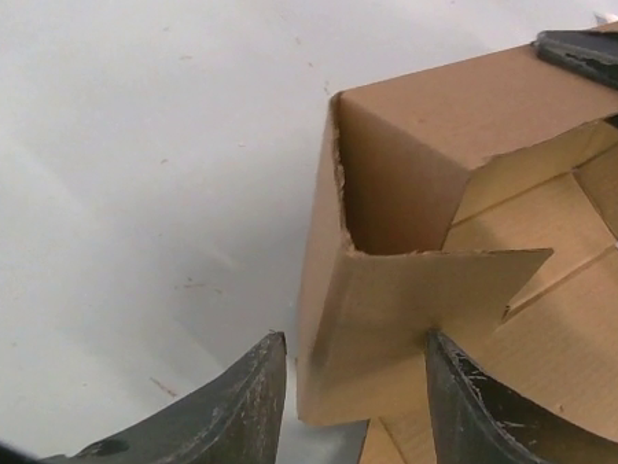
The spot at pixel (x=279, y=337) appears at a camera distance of 14.5 centimeters.
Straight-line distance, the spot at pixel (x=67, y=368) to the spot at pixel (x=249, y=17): 18.6 centimeters.
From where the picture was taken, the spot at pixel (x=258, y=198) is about 23.3 centimeters away.
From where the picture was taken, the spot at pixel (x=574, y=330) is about 24.0 centimeters away.
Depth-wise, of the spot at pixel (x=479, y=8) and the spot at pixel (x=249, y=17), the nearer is the spot at pixel (x=249, y=17).
